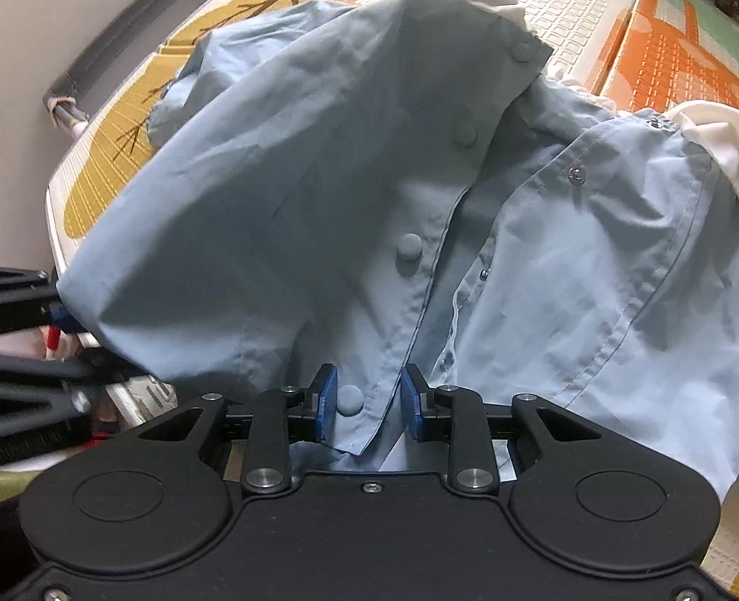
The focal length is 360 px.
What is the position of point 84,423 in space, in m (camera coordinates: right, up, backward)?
(-0.107, -0.047, -0.096)

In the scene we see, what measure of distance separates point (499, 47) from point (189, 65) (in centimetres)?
23.3

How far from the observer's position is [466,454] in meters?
0.07

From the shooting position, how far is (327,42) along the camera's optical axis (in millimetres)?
132

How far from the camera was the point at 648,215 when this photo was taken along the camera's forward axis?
0.13m

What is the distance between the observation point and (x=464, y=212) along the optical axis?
179 millimetres

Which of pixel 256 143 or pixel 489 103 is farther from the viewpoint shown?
pixel 489 103

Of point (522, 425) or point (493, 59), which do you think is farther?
point (493, 59)

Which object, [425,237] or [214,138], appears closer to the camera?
[214,138]

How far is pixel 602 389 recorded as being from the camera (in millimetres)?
133

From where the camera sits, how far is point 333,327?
170mm

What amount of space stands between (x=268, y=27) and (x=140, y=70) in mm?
355

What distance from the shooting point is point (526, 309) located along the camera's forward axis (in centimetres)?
15.6

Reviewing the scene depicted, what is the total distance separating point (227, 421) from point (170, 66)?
46.1cm

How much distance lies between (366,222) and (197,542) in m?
0.15

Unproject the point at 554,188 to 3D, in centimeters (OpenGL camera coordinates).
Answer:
(9.8, 5.8, -16.4)

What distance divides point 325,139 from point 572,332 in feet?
0.47

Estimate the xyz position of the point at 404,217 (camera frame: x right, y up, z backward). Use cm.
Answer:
(1.7, 4.1, -17.1)

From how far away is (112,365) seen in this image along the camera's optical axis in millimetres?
126

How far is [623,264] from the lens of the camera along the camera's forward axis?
141 mm

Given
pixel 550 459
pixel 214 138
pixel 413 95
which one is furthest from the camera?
pixel 413 95

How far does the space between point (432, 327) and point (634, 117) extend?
0.598ft

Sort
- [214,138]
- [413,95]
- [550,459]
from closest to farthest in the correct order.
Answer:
[550,459] → [214,138] → [413,95]
